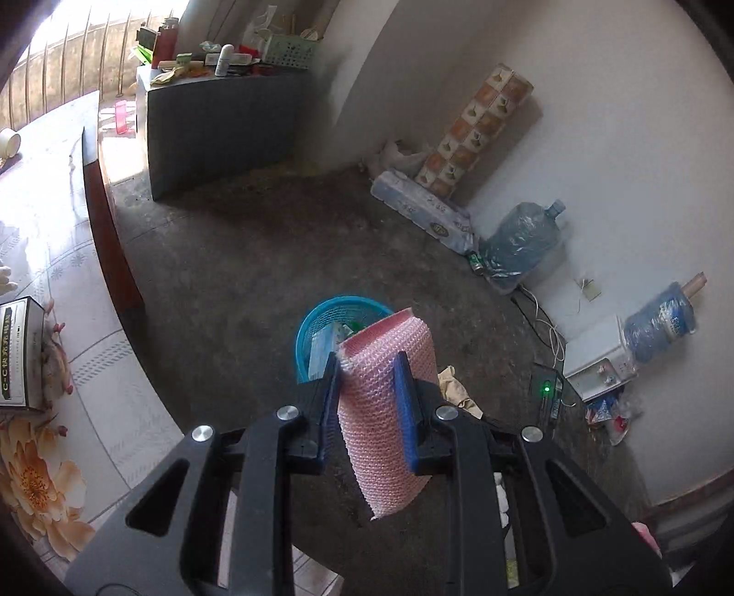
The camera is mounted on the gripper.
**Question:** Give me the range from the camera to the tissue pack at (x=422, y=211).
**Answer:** 113.7 cm

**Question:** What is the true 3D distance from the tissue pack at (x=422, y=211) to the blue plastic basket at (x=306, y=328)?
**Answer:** 83.2 cm

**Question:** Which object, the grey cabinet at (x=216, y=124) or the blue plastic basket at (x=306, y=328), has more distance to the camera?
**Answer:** The grey cabinet

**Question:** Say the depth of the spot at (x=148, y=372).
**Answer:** 48.3 cm

